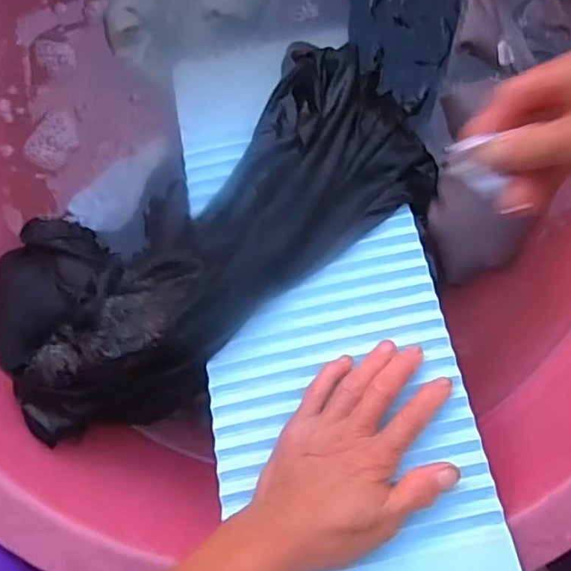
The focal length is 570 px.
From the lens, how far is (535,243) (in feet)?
1.870

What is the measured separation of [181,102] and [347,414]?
0.312m

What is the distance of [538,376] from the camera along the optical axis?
47.7 centimetres

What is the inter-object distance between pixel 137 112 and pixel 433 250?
289mm

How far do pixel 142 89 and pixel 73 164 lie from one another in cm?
9.0

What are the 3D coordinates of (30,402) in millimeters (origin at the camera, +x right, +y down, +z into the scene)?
(-192, 87, 457)

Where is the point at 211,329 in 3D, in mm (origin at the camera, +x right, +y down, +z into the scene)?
(-55, 32, 438)

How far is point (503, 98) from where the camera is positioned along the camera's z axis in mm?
290

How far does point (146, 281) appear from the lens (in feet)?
1.420

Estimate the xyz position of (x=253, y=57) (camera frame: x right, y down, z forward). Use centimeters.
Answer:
(-2.9, -20.4, 50.3)

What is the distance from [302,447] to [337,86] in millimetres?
282

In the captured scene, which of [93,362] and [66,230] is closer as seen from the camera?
[93,362]

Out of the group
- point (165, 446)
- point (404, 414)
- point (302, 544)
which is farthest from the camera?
point (165, 446)

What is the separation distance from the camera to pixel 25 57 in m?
0.516

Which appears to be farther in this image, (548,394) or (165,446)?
(165,446)

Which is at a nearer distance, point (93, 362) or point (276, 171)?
point (93, 362)

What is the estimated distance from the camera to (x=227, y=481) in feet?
1.341

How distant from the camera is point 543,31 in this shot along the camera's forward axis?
0.473 metres

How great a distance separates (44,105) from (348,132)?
0.273 metres

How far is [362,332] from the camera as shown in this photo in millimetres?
439

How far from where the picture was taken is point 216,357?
17.23 inches

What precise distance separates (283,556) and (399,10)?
1.417 feet

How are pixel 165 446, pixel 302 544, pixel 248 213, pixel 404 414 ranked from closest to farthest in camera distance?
pixel 302 544 → pixel 404 414 → pixel 248 213 → pixel 165 446
